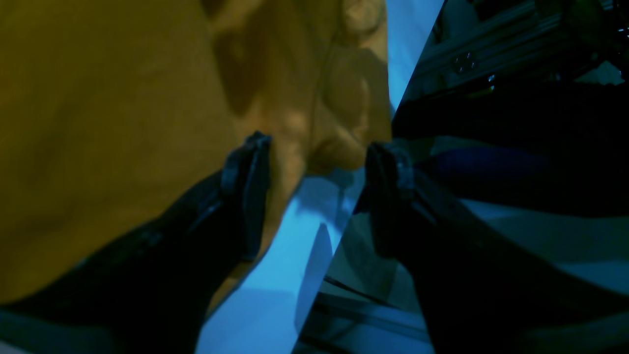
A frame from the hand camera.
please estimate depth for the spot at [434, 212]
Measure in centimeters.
6.9 cm
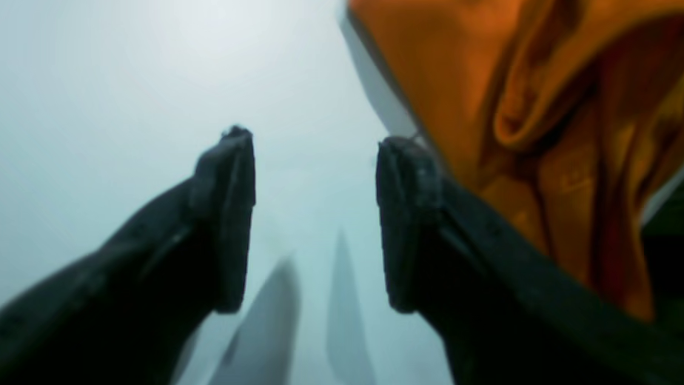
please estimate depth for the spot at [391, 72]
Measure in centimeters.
19.5 cm
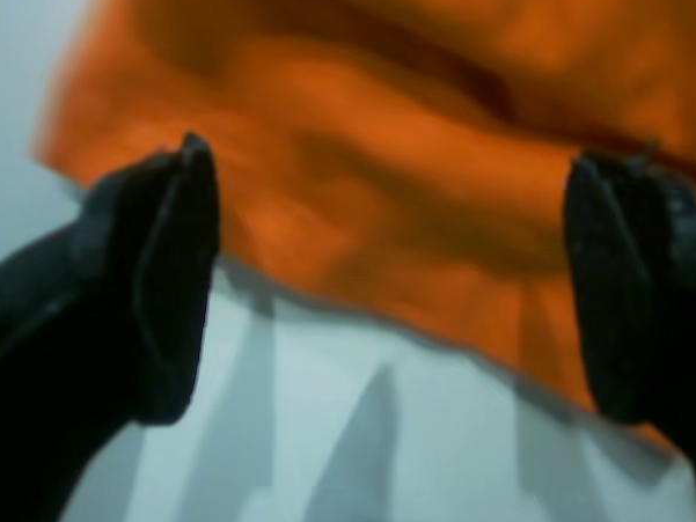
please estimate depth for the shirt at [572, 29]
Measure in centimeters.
17.0 cm
